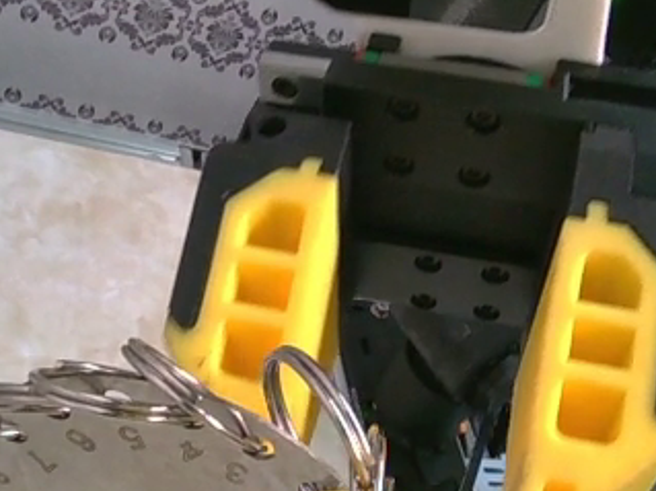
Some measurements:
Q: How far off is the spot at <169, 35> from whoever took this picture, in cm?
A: The camera is 66.5 cm from the spot at <169, 35>.
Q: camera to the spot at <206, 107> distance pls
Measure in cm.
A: Roughly 72.1 cm.
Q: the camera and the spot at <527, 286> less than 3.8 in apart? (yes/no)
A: No
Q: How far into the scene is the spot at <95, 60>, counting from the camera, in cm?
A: 67.1 cm or so.
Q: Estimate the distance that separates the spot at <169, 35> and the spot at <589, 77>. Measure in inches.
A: Close to 21.6 in.
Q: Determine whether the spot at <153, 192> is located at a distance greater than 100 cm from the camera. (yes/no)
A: No
